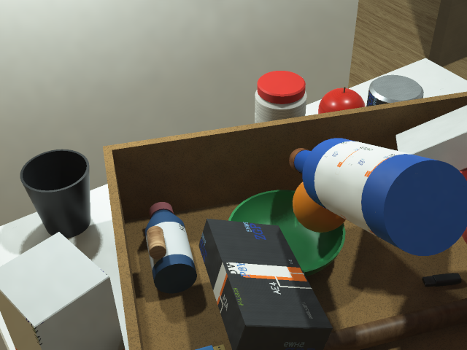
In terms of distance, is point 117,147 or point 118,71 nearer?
point 117,147

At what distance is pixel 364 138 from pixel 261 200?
0.533 feet

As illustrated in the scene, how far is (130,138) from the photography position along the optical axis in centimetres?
111.3

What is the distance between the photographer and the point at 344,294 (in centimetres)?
71.3

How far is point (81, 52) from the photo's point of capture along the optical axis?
38.04 inches

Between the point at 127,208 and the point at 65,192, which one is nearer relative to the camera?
the point at 65,192

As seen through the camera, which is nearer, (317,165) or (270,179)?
(317,165)

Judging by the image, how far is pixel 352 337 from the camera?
638 mm

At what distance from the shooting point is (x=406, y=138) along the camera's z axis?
2.411 feet

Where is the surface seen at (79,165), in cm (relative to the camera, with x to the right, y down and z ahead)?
(-19.6, -1.2, 78.9)

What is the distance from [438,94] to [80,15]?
59.6 centimetres

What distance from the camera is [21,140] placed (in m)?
0.991

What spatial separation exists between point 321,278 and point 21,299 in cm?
36.9

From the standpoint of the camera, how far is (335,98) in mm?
920

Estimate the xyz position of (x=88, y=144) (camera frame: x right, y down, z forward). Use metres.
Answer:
(-0.250, -0.052, 1.069)

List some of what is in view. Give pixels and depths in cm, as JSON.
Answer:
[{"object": "cup", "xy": [63, 203], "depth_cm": 74.3}, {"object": "cylinder", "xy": [156, 242], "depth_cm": 68.3}]

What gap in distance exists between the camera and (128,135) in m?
1.107

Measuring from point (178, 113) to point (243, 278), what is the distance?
597mm
